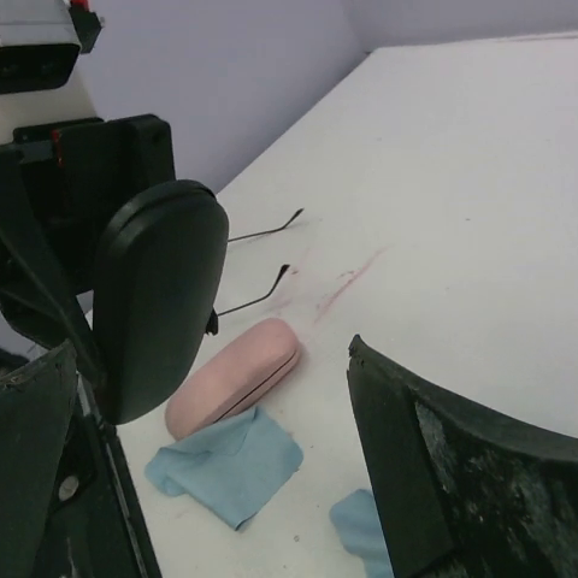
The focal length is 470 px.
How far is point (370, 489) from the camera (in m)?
0.347
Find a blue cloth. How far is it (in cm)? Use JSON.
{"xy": [354, 517], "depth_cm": 34.1}
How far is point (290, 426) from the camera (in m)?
0.423
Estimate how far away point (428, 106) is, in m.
0.629
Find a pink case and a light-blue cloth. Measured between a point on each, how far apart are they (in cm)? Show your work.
Pink case: at (264, 354), depth: about 45.2 cm
Light-blue cloth: at (240, 460), depth: about 42.3 cm
Difference in the image plane: about 9.4 cm
Depth difference = 45.2 - 42.3 = 2.9 cm
Total distance = sqrt(difference in the image plane^2 + depth difference^2) = sqrt(9.4^2 + 2.9^2) = 9.8 cm
